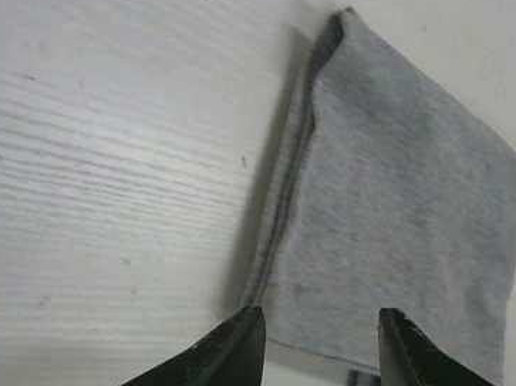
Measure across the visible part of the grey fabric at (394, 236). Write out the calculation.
Physical span ≈ 14.5 cm
Edges: (363, 371), (432, 81)
Span in the image = sqrt((432 - 363)^2 + (371 - 81)^2) = 298 px
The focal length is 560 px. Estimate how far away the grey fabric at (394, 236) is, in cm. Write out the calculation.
Distance = focal length * physical span / span in the image = 560 * 14.5 / 298 = 27.2 cm
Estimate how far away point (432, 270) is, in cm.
29.2
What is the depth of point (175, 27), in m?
0.20
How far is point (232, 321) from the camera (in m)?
0.13
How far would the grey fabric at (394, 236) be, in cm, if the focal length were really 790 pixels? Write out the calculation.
Distance = focal length * physical span / span in the image = 790 * 14.5 / 298 = 38.4 cm
